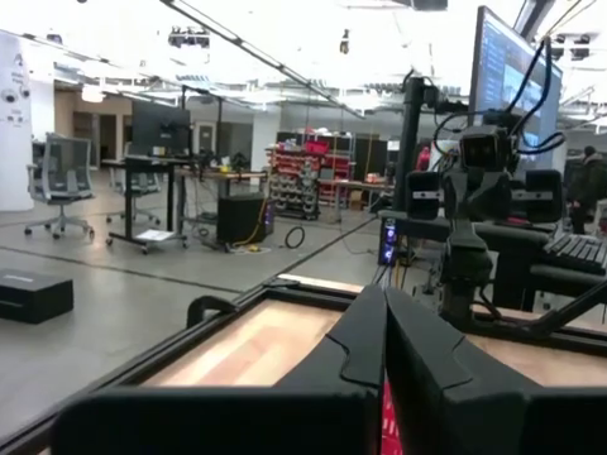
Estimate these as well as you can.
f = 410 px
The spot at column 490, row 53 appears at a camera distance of 952 millimetres.
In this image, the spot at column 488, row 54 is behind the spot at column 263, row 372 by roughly 404 millimetres.
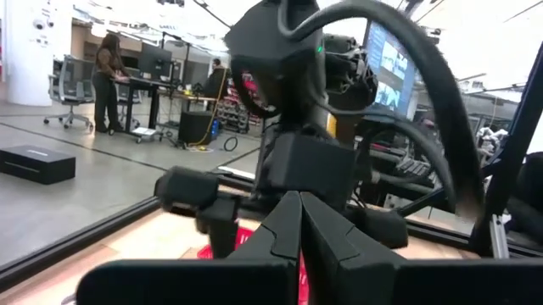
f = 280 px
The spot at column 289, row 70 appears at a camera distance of 176 millimetres.
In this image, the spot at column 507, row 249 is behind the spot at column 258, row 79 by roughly 425 millimetres.
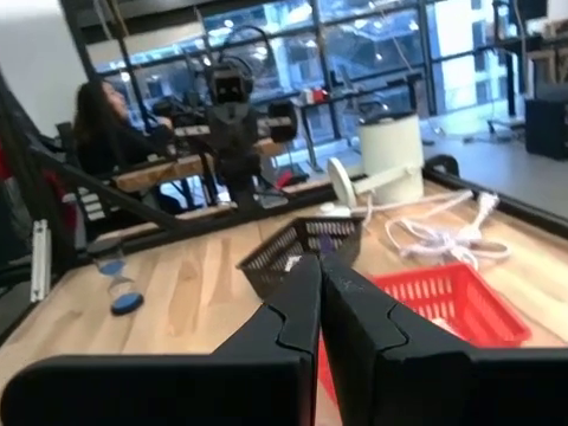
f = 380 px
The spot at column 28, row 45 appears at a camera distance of 3216 millimetres.
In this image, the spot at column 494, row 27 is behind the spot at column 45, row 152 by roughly 2996 millimetres.
